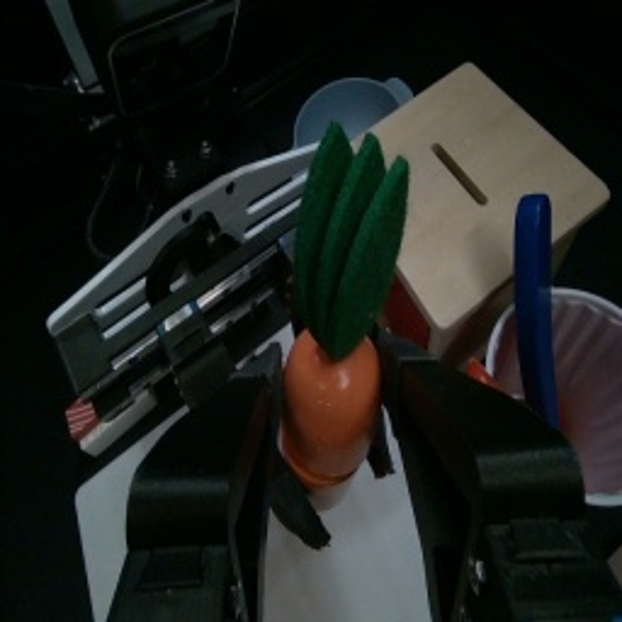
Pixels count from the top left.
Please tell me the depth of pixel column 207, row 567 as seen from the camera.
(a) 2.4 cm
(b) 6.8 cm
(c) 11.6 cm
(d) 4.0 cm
(b) 6.8 cm
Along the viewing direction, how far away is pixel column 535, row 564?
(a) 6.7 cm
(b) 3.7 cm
(a) 6.7 cm
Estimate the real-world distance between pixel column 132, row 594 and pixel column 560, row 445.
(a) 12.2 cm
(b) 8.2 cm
(b) 8.2 cm
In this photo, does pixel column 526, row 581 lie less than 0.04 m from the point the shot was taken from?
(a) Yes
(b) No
(b) No
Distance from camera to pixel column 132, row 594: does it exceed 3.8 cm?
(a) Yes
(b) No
(a) Yes
